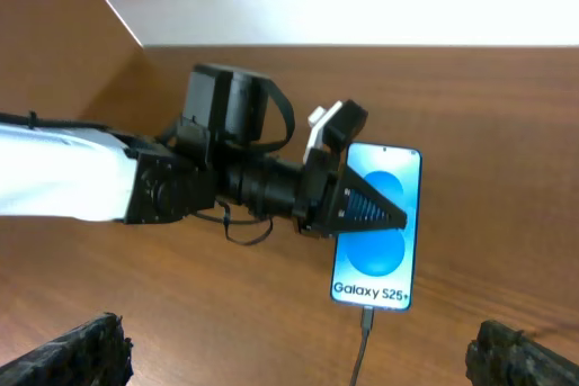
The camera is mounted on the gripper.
how far is the phone off the gripper centerline, left or right (cm)? Format: JSON Count right as positive.
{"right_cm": 6.7}

